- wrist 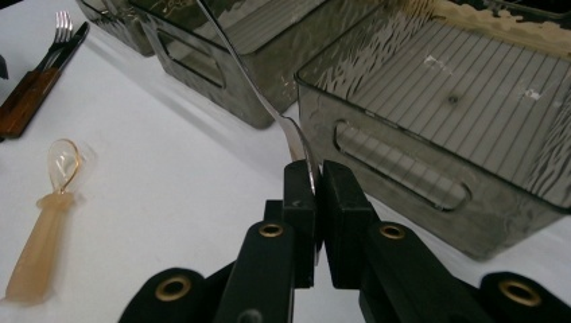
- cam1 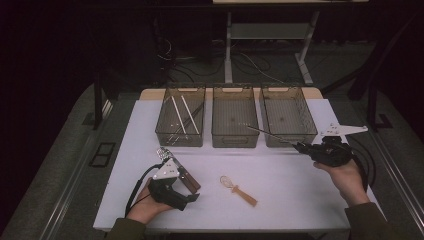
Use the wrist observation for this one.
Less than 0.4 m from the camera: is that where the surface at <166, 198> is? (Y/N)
Y.
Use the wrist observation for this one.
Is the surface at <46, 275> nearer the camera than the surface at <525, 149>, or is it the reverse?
surface at <46, 275>
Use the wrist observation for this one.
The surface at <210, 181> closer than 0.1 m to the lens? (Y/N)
N.
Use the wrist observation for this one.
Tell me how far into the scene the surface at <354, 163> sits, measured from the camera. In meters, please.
0.199
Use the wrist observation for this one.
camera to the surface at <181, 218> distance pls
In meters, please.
0.215
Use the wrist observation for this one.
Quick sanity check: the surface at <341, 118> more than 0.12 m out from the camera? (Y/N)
Y.
